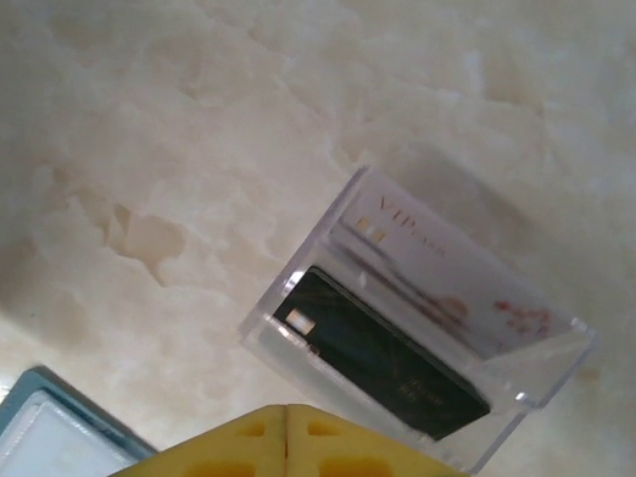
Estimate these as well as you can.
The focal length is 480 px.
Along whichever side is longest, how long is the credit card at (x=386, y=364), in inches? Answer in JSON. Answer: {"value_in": 3.3}
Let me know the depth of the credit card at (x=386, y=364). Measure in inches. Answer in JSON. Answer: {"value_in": 7.4}
